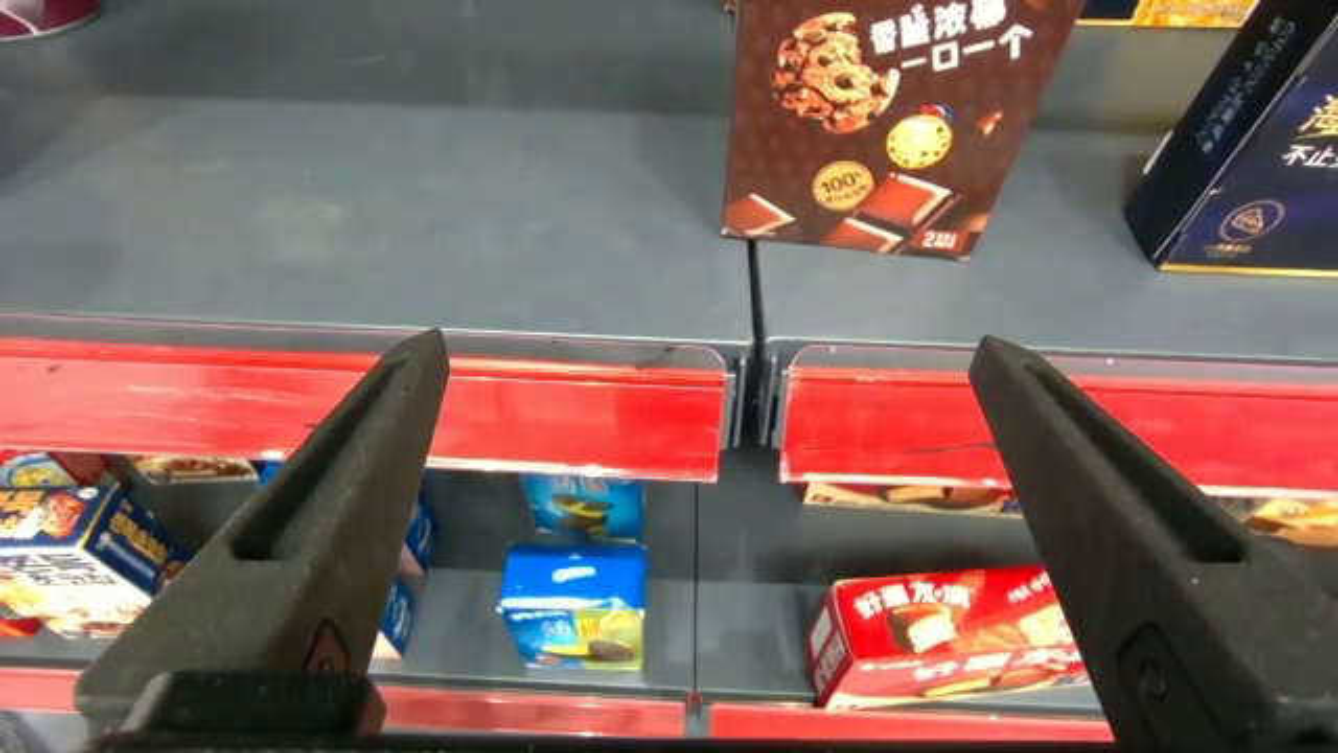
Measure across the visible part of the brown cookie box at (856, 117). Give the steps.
True span ≈ 8.8 cm
Edges: (732, 109), (1028, 130)
Span in pixels = √((1028 - 732)² + (130 - 109)²) = 297 px
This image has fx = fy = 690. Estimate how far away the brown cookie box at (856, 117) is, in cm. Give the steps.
Distance = focal length × true span / span in pixels = 690 × 8.8 / 297 = 20.4 cm
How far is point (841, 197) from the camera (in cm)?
22.8
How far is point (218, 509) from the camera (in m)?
0.62
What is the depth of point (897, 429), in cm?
21.9
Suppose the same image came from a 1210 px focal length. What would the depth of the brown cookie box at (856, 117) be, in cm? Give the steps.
Distance = focal length × true span / span in pixels = 1210 × 8.8 / 297 = 35.9 cm
